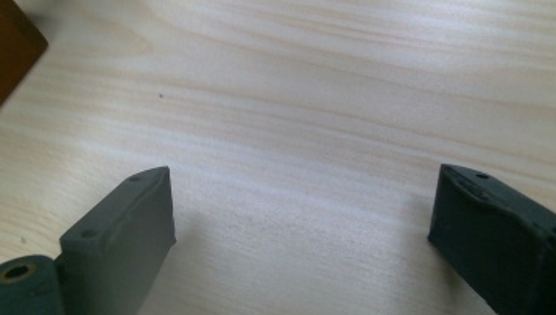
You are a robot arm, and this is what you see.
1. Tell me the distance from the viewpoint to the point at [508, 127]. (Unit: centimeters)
12.0 centimeters
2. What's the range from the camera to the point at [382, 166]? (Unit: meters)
0.115 meters
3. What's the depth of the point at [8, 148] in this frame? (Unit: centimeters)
12.3 centimeters
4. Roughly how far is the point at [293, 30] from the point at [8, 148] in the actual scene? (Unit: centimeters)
12.0 centimeters
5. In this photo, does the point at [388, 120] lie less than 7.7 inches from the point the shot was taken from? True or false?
True
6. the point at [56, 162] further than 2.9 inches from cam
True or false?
True
